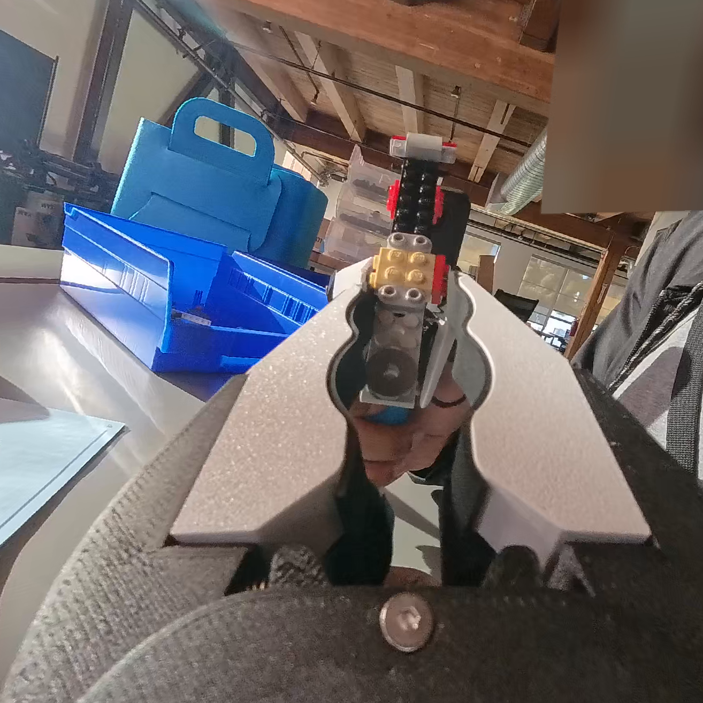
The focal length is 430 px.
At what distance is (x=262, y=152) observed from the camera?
0.761 metres

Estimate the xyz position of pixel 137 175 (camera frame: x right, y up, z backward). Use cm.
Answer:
(-37.2, 31.5, -80.9)

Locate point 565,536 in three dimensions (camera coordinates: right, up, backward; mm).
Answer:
(32, -27, -61)

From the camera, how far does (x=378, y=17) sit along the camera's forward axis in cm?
358.5

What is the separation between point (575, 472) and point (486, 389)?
0.96 inches

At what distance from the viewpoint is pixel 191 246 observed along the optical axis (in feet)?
2.207

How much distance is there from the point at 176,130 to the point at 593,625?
90.7 centimetres

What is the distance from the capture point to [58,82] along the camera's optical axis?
4.453 m

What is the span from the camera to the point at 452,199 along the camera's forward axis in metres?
0.281

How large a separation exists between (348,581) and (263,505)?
18.6cm

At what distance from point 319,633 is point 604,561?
0.039m

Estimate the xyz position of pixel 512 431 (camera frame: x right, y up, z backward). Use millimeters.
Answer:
(30, -15, -77)

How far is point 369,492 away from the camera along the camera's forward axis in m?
0.095

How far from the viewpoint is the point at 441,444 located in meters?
0.273

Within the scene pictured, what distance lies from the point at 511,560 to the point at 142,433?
30.0 cm

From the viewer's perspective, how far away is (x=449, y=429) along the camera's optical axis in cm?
26.6

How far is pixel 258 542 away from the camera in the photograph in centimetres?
6.7
